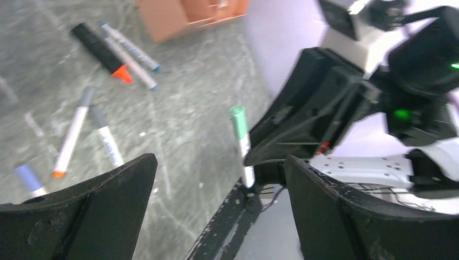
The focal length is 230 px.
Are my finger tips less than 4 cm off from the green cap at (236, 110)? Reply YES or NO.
NO

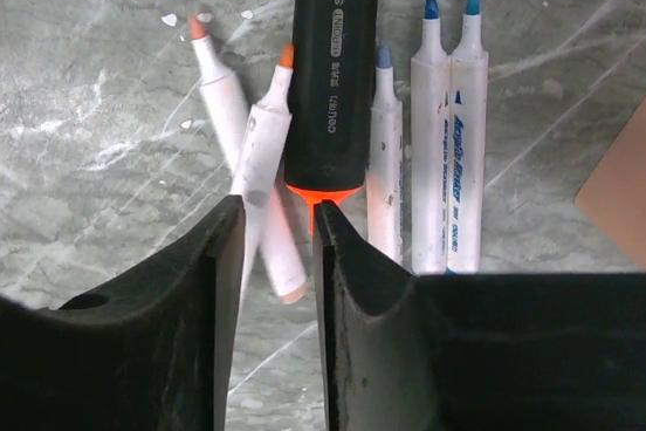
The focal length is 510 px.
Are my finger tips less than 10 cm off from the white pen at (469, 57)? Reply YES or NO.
YES

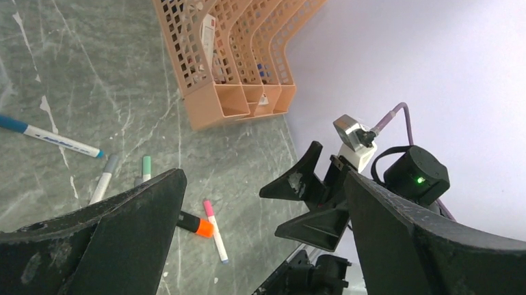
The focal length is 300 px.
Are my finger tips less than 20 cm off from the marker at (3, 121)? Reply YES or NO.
NO

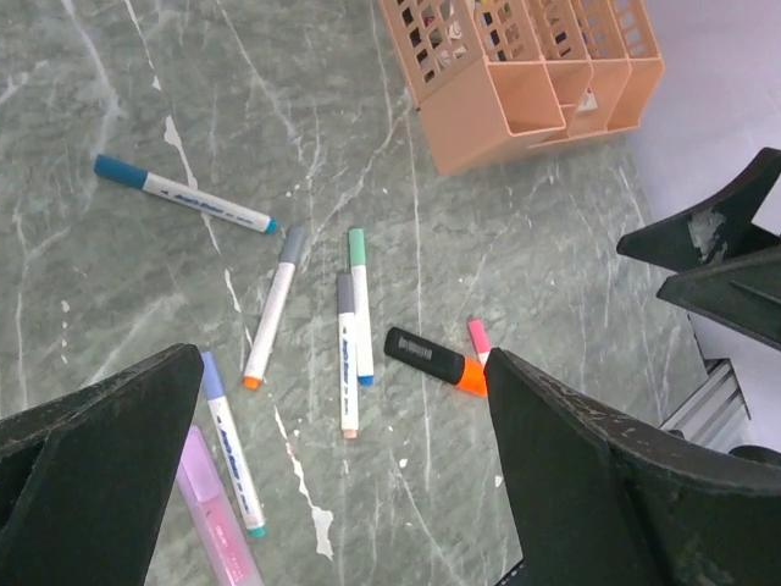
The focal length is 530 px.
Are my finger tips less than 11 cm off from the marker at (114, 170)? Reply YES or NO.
NO

